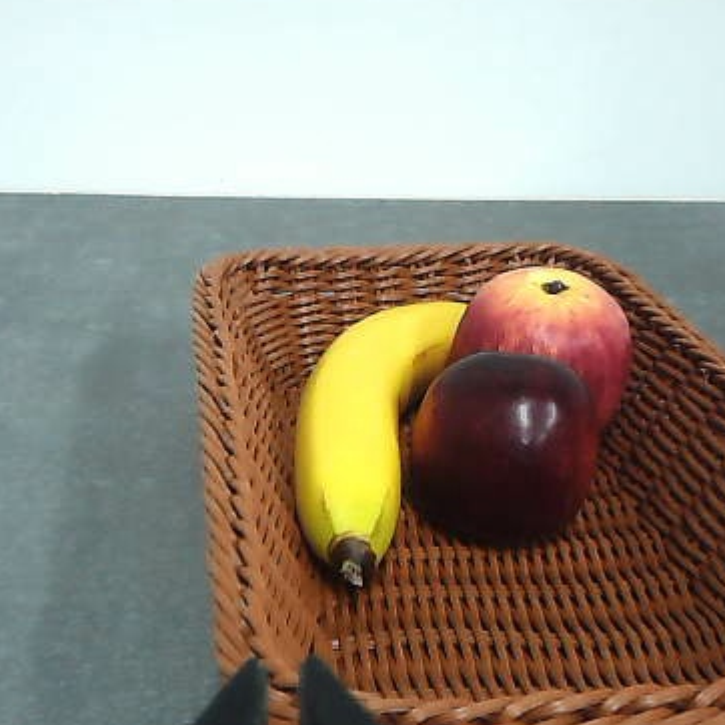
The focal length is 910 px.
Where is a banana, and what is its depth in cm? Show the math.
Location: (355, 439)
Endpoints: (299, 408), (400, 441)
Size in the image = sqrt((400 - 299)^2 + (441 - 408)^2) = 106 px
Physical size ≈ 3.9 cm
Depth = focal length * physical size / size in the image = 910 * 3.9 / 106 = 33.5 cm
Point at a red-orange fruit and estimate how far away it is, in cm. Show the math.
Location: (549, 325)
Endpoints: (476, 296), (628, 372)
Size in the image = sqrt((628 - 476)^2 + (372 - 296)^2) = 170 px
Physical size ≈ 6.4 cm
Depth = focal length * physical size / size in the image = 910 * 6.4 / 170 = 34.3 cm
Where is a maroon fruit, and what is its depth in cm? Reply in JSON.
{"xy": [501, 447], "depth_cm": 29.5}
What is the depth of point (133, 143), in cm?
68.7
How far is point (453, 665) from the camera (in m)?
0.274
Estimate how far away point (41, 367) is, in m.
0.462
